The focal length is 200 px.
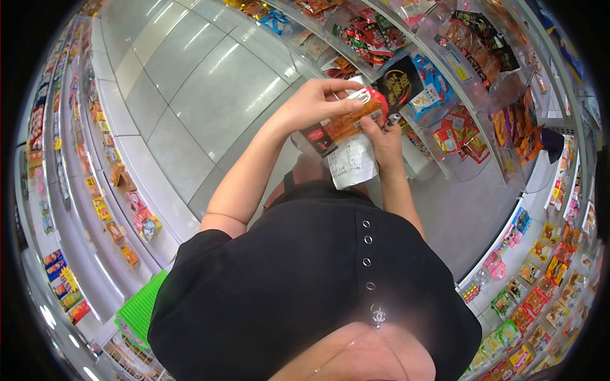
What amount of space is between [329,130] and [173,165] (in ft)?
4.878

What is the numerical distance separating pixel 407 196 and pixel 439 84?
51.9 cm

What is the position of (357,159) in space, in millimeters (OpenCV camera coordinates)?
(76, -59, 314)

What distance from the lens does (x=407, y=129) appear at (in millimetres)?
809

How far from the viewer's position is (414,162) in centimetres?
85.8

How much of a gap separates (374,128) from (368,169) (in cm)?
7.1

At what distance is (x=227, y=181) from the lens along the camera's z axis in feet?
0.980

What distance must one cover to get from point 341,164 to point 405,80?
18.9 centimetres

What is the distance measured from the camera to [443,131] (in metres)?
0.577

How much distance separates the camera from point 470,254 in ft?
5.075

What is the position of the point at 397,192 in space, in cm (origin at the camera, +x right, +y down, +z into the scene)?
(16.1, -0.4, 34.2)

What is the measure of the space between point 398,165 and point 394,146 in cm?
3.5

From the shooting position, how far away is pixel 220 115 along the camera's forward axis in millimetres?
1202

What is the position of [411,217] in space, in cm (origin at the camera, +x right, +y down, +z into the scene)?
(20.0, 4.5, 35.2)

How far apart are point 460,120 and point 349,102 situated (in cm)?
59.2

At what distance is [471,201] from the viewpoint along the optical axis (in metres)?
1.216

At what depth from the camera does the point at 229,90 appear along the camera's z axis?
1157 millimetres

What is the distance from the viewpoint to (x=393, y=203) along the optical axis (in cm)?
35.3
